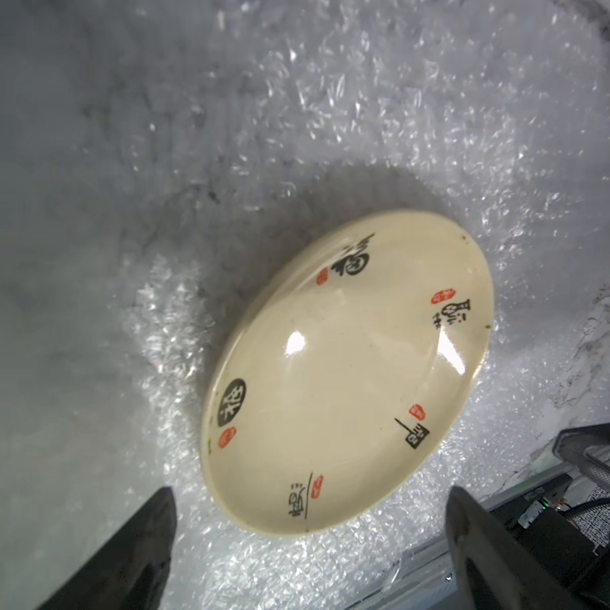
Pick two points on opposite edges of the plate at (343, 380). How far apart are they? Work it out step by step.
Real size: about 13.7 cm
Edge pixels: (225, 508), (469, 234)
Apparent size = sqrt((469 - 225)^2 + (508 - 234)^2) = 367 px
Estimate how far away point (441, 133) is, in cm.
13.8
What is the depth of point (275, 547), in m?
0.195
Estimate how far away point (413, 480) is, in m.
0.247
